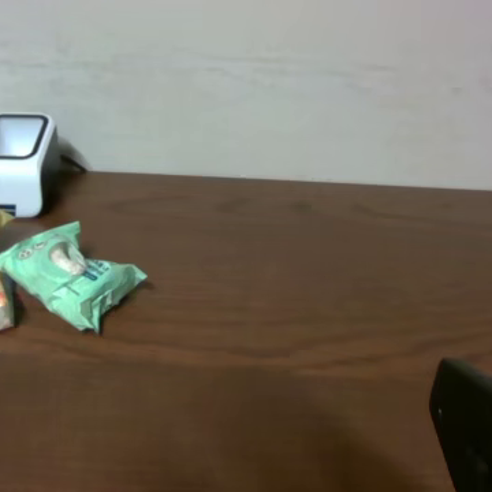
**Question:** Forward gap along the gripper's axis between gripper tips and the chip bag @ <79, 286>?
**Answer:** 22.3 centimetres.

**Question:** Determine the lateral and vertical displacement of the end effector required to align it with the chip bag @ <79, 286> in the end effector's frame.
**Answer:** 9.2 centimetres to the left and 9.9 centimetres down.

